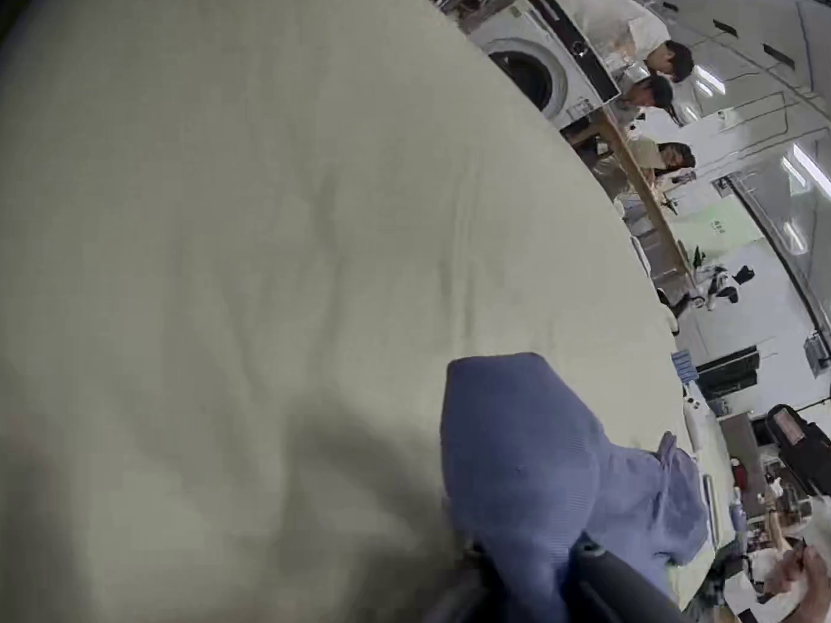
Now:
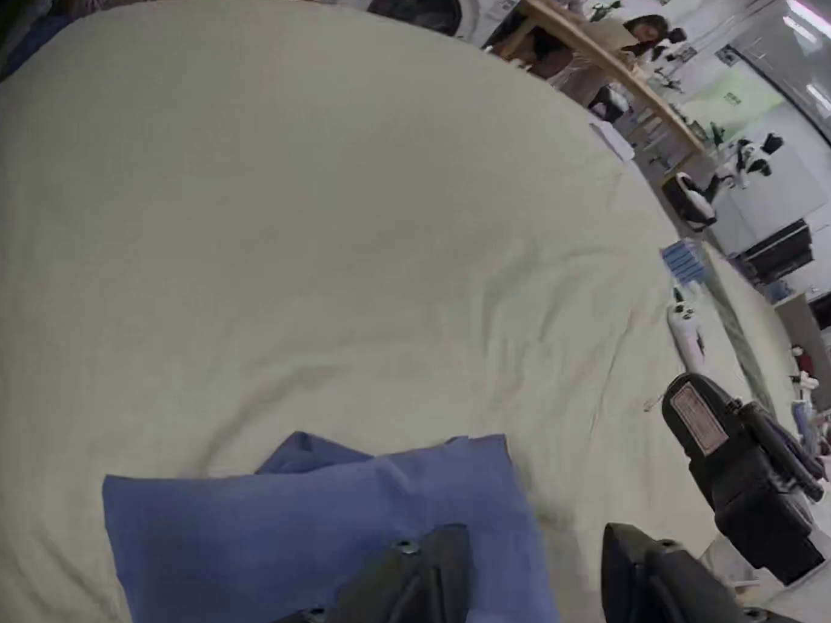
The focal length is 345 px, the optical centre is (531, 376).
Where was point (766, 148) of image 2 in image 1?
[738, 278]
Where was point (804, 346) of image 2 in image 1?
[741, 459]
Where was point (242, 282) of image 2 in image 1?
[546, 293]
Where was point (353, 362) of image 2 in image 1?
[598, 378]
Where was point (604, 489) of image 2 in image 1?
hidden
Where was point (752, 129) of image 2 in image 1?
[729, 258]
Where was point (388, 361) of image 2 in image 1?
[608, 385]
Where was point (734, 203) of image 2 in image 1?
[697, 322]
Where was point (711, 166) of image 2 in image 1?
[685, 286]
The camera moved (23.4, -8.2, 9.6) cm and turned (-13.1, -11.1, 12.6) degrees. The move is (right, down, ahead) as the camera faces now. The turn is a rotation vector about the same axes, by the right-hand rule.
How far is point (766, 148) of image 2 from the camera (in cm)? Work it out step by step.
Same point in image 1: (738, 278)
Lens distortion: too large to triangulate
Depth by eye ≈ 266.2 cm
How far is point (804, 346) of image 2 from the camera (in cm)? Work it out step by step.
Same point in image 1: (741, 459)
Lens distortion: too large to triangulate
Depth by eye ≈ 264.6 cm
